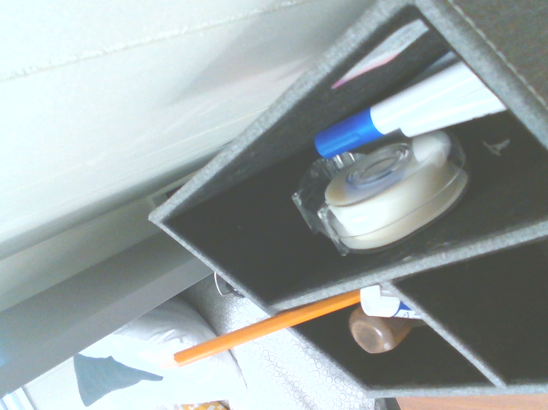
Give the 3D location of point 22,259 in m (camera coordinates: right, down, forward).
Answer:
(-0.676, 0.147, 1.464)

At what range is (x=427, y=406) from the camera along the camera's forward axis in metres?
0.513

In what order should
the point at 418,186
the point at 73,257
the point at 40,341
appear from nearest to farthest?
the point at 418,186 < the point at 40,341 < the point at 73,257

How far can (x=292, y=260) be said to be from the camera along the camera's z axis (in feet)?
0.920

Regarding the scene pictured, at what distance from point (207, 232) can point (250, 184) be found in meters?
0.038

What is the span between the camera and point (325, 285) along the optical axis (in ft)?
0.765

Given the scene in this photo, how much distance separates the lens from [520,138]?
0.235 meters

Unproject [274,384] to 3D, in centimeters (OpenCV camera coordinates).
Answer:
(0.0, 36.6, 110.2)

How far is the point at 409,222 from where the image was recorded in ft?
0.720

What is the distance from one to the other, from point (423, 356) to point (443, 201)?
0.093 metres

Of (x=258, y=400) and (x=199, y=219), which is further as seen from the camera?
(x=258, y=400)

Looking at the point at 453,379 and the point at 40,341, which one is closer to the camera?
the point at 453,379

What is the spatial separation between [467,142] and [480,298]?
0.234 ft

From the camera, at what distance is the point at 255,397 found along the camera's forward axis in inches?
46.41

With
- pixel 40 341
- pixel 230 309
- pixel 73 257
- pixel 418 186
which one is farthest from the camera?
pixel 73 257

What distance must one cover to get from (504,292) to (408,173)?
0.075m

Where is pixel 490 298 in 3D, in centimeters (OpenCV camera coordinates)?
(9.5, 4.1, 23.9)

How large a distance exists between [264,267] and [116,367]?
1.089 metres

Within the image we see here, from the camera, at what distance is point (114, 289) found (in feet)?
2.956

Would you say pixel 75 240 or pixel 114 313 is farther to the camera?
pixel 75 240

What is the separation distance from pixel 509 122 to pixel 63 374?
162.7 centimetres

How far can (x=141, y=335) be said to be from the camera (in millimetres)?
993

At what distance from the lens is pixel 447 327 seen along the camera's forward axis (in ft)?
0.704
